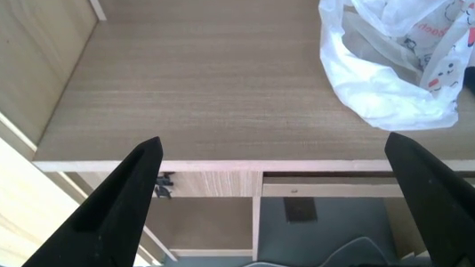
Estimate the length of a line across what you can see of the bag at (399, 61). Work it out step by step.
Real size ≈ 21.5 cm
Edges: (322, 61), (468, 61)
Apparent size = 468 - 322 = 146 px
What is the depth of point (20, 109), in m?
0.377
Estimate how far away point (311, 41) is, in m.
0.535
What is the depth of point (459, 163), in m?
0.400
